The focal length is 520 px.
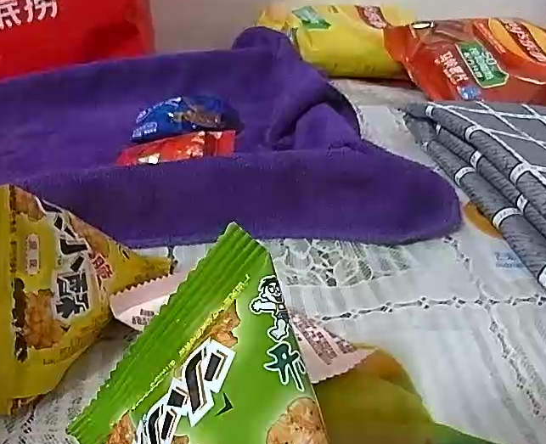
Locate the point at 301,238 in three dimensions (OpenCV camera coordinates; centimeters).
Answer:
(1.2, 0.7, 22.5)

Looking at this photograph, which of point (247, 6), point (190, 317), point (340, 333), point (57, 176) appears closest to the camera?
point (190, 317)

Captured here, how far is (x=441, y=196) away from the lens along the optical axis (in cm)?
23.1

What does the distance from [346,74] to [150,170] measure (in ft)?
0.900

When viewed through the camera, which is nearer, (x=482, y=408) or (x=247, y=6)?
(x=482, y=408)

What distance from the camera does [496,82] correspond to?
35.7 cm

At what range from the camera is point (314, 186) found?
21.5 cm

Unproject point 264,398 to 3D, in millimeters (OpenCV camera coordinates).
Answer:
(-1, 30, 87)

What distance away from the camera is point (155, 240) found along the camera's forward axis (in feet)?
0.714

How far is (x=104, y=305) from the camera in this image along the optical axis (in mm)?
167

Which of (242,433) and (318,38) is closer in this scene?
(242,433)

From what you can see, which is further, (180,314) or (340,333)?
(340,333)

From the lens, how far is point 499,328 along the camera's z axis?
180mm

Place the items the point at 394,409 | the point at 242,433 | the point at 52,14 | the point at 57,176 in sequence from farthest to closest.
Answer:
the point at 52,14, the point at 57,176, the point at 394,409, the point at 242,433

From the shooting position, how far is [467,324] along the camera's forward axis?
181 mm

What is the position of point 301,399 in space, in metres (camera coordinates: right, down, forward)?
(0.005, 0.031, 0.089)

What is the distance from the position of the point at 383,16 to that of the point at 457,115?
23.2 cm

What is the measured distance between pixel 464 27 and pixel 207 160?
28.3 centimetres

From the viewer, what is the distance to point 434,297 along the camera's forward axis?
193mm

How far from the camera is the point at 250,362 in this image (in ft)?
0.298

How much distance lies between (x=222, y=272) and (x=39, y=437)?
0.288ft

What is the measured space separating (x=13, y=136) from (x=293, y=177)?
9.30 inches

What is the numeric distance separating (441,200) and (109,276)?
0.147 meters
